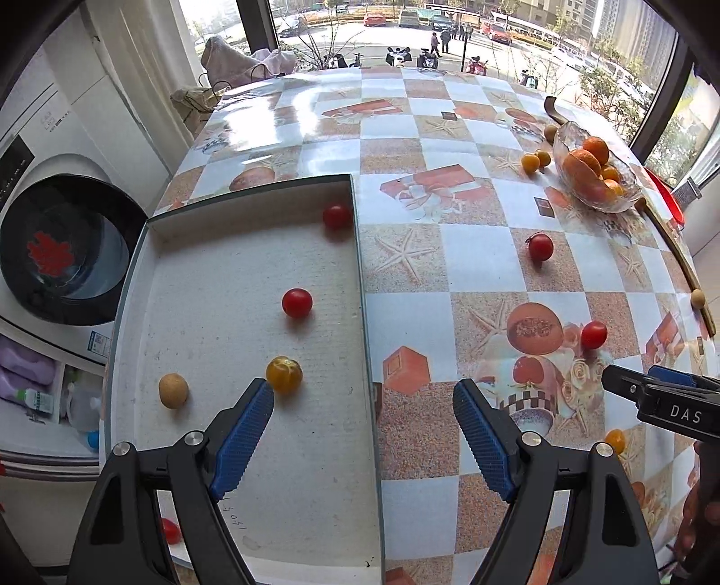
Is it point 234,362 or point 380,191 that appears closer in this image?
point 234,362

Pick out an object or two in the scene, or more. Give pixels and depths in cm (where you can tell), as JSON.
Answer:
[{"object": "yellow tomato", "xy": [283, 374], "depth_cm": 15.6}, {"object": "tray", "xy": [366, 324]}]

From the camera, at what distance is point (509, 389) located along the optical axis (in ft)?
0.54

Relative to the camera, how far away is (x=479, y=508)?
5.35 inches

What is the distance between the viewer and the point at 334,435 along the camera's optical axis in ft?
0.53

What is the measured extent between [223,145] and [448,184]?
0.974 ft

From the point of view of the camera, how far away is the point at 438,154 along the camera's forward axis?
254mm

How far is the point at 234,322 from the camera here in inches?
7.56

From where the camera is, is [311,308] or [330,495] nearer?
[330,495]

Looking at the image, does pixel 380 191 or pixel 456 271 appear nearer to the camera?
pixel 456 271

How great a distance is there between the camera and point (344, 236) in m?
0.22

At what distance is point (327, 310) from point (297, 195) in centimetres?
10.0

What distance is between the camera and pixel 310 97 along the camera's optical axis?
327mm

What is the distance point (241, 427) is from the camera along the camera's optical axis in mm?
80

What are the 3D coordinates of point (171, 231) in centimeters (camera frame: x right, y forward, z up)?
(-19.2, 22.3, 7.6)

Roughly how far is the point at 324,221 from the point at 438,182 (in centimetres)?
11.7

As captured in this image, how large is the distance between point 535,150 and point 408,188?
7.80 inches

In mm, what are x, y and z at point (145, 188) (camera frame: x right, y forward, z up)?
(-959, 858, 525)
